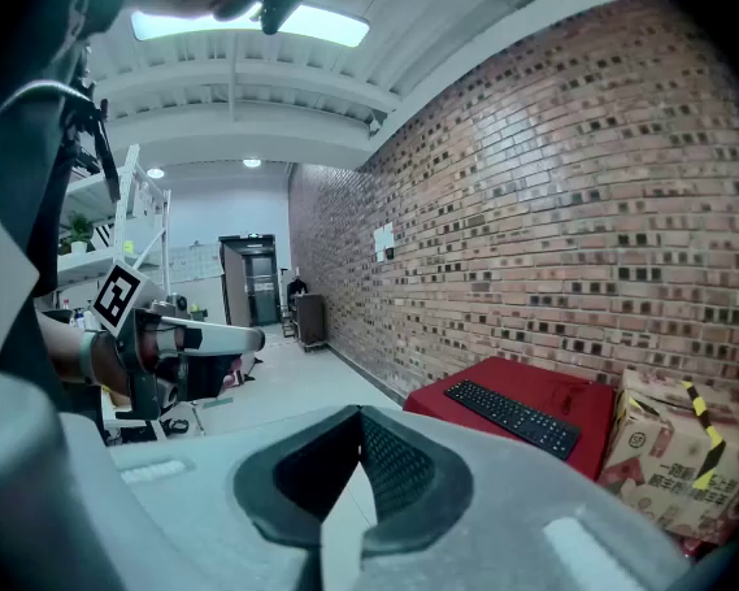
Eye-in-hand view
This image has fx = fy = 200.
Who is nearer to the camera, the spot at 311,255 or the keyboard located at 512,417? The keyboard located at 512,417
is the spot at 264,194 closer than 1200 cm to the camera Yes
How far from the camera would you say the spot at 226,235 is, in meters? About 4.841 m
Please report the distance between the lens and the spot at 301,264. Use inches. About 192.7 in
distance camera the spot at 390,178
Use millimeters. About 1590 mm
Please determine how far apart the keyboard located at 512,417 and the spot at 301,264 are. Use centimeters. About 508.8 cm
